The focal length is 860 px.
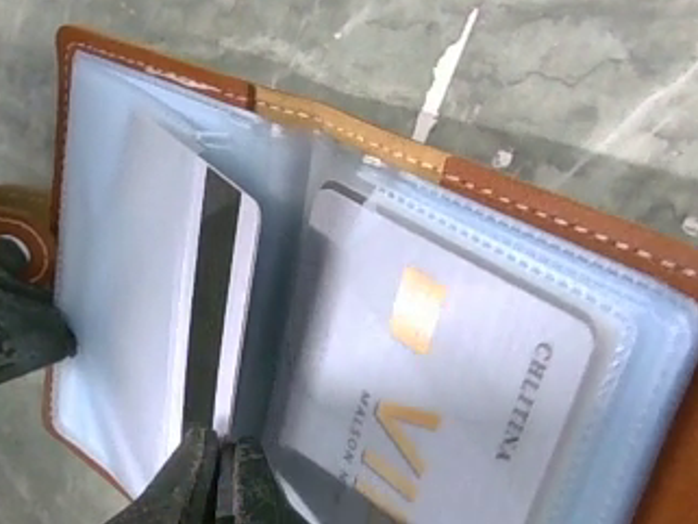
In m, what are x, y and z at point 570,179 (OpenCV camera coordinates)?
(0.031, -0.011, 0.128)

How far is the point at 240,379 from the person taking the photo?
0.146 meters

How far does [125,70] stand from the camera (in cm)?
16.9

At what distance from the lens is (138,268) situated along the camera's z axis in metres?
0.167

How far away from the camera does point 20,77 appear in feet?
0.685

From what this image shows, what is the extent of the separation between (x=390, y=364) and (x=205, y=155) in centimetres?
5.0

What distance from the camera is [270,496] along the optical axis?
10.8cm

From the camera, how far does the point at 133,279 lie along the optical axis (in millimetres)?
169

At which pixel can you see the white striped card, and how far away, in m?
(168, 257), 0.157 m

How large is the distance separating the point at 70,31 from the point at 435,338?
0.359 ft

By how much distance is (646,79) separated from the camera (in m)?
0.120

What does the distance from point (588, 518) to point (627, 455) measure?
11 mm

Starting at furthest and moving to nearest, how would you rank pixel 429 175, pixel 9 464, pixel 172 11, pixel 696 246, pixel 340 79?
pixel 9 464 → pixel 172 11 → pixel 340 79 → pixel 429 175 → pixel 696 246

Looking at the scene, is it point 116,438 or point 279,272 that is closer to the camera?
point 279,272

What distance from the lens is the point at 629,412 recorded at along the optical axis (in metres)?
0.108

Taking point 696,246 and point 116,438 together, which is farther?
point 116,438

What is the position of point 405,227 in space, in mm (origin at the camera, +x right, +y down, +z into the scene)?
(8, -5, 129)

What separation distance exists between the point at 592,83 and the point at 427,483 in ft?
0.202
